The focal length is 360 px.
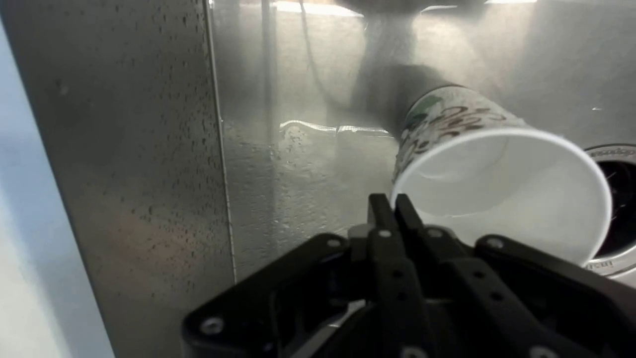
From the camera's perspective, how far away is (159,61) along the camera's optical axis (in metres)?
0.18

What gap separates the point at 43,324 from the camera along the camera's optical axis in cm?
12.3

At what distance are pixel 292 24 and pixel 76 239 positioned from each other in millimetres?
172

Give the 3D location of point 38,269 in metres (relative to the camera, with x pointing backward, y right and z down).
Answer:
(-0.116, -0.090, 0.028)

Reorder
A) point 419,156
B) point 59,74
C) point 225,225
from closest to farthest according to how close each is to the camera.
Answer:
point 59,74 < point 419,156 < point 225,225

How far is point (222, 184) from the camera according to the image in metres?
0.29

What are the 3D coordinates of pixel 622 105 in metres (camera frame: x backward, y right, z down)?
(-0.237, 0.195, -0.049)

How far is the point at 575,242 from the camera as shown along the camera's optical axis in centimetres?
16.6

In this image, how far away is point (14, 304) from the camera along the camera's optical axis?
0.393 feet

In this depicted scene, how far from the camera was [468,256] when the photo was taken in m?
0.11

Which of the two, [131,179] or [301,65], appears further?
[301,65]

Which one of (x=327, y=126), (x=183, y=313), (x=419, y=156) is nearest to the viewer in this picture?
(x=419, y=156)

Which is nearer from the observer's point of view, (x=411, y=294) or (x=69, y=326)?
(x=411, y=294)

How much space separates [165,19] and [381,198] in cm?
14.0

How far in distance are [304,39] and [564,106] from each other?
176 millimetres

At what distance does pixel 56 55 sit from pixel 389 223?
12.6 cm

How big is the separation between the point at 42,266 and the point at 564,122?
29.1 centimetres

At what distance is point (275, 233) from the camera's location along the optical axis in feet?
1.01

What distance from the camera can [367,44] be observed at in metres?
0.23

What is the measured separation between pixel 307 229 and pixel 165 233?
0.13 meters

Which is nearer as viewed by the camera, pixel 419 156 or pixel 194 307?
pixel 419 156

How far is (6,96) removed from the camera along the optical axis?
0.331ft

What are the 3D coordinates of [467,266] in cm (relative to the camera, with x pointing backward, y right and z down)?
(-10.1, 4.1, 2.4)
